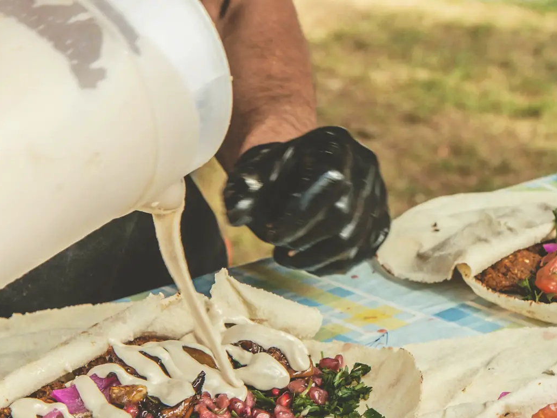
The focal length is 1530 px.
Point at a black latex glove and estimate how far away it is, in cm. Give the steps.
Pixel: (313, 199)
Endpoints: (229, 177), (389, 220)
Span in pixels = √((389 − 229)² + (220 − 177)²) = 166 px
True span ≈ 9.8 cm
Distance from the camera = focal length × true span ÷ span in pixels = 1530 × 9.8 ÷ 166 = 90.3 cm
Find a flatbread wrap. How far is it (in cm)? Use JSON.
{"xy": [189, 411], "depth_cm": 85.3}
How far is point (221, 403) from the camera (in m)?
0.861
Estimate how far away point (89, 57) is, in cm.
65.0
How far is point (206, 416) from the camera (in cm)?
84.5
